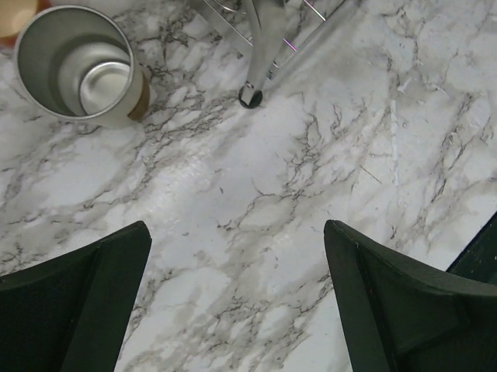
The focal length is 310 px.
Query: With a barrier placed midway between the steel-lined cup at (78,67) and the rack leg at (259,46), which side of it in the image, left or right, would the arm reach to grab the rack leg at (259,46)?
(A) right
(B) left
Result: A
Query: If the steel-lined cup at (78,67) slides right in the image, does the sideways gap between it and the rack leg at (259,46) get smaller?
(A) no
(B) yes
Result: B
